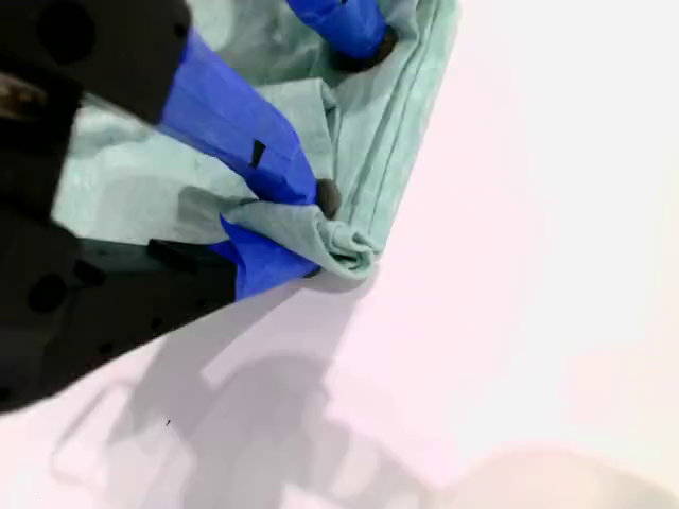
Looking at this photo, what's the depth of the spot at (x=504, y=129)?
a: 24 cm b: 42 cm c: 73 cm d: 14 cm
-> d
Which is at a greater distance from the camera, the spot at (x=602, y=199) or the spot at (x=439, y=143)?
a: the spot at (x=439, y=143) b: the spot at (x=602, y=199)
-> a
Distance of the spot at (x=266, y=446) from the lens?
a: 10 cm b: 15 cm
-> b
What's the camera's distance to the spot at (x=474, y=413)?
a: 21 cm b: 34 cm c: 12 cm
-> c
I wonder if the spot at (x=508, y=415) is further away from the camera than the spot at (x=384, y=261).
a: No b: Yes
-> a
